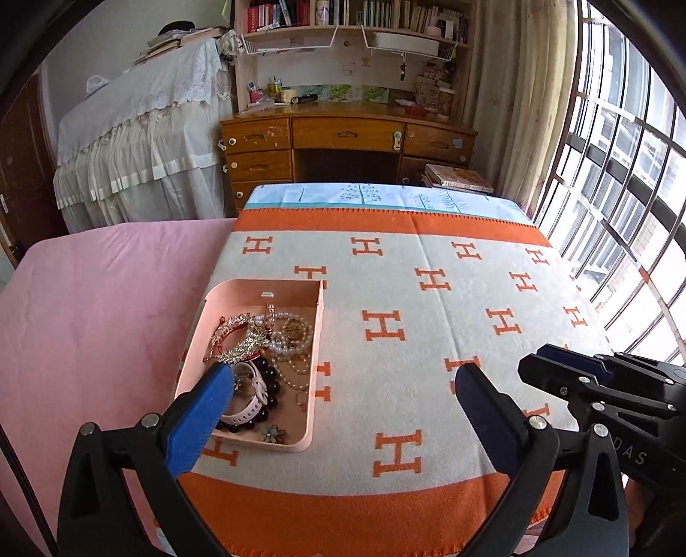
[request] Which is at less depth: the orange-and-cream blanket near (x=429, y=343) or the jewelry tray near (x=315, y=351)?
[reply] the jewelry tray
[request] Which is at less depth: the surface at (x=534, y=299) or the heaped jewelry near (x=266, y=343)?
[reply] the heaped jewelry near (x=266, y=343)
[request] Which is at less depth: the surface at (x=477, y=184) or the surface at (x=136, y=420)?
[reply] the surface at (x=136, y=420)
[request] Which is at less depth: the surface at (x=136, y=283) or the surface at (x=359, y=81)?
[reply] the surface at (x=136, y=283)
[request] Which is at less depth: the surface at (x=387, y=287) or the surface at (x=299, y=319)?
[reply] the surface at (x=299, y=319)
